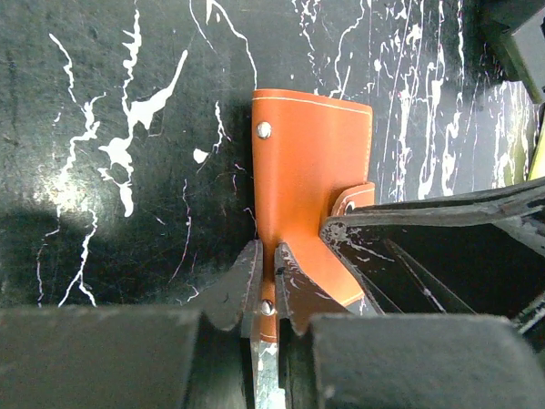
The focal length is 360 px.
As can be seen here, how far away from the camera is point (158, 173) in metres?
0.128

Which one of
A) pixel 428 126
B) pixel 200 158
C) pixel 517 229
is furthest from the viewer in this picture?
pixel 428 126

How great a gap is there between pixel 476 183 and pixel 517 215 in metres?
0.273

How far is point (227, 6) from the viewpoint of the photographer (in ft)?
0.469

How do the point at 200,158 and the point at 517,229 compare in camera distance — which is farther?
the point at 200,158

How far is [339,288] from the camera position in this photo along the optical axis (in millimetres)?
180

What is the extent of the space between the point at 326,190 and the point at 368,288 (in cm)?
4.6

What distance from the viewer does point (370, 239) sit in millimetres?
139

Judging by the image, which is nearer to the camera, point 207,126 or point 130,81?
point 130,81

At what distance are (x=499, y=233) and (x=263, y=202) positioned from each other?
0.264 ft

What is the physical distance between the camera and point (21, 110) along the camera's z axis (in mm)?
100

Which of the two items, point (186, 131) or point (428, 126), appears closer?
point (186, 131)

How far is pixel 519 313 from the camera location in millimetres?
99

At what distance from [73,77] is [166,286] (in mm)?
77

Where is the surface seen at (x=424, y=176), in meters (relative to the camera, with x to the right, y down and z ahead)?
(0.113, -0.021, 0.263)

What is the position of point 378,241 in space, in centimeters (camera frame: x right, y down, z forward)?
(4.1, 1.4, 13.7)

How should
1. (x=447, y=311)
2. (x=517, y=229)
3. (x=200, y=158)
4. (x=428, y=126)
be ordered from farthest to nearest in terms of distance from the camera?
1. (x=428, y=126)
2. (x=200, y=158)
3. (x=447, y=311)
4. (x=517, y=229)

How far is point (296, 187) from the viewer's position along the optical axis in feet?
0.487

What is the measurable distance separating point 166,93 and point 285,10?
0.247ft

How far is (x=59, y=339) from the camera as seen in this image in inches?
1.25

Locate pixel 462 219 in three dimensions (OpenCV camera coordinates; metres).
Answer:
(0.057, 0.005, 0.106)

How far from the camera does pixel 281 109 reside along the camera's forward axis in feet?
0.447

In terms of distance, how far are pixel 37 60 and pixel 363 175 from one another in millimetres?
142
